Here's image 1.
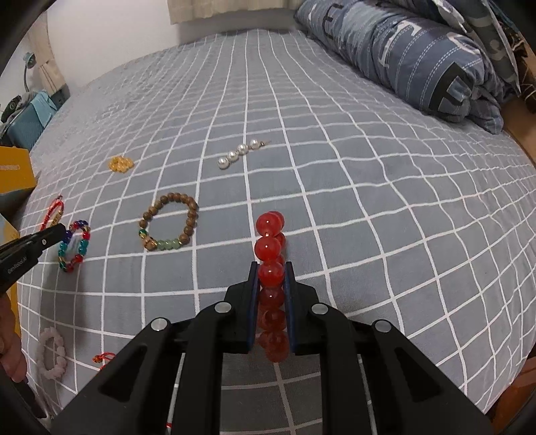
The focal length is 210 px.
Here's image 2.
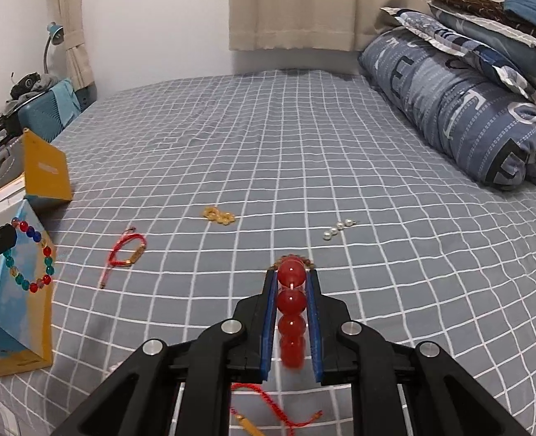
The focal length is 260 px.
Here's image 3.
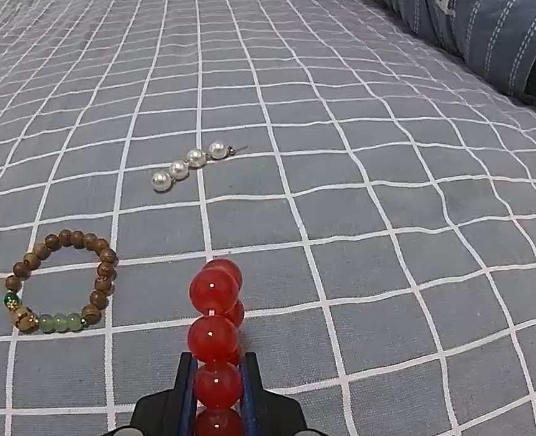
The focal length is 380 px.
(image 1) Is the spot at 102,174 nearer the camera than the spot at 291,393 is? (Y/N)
N.
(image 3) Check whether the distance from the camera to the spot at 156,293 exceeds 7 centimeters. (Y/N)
Y.
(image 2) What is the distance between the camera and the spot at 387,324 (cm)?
24.3
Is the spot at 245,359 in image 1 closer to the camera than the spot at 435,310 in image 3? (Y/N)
Y.
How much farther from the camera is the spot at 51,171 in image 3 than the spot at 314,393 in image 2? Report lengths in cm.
3.3
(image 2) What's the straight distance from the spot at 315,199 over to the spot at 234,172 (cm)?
18.3
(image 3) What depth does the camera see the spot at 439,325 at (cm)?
16.8
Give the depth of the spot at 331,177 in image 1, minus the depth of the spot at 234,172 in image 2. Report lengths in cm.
-31.6
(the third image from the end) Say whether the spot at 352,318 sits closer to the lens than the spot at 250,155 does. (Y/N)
Y.
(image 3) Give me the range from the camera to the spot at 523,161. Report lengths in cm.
26.3
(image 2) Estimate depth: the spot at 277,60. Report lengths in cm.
101.5
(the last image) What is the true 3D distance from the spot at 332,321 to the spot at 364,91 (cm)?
23.1
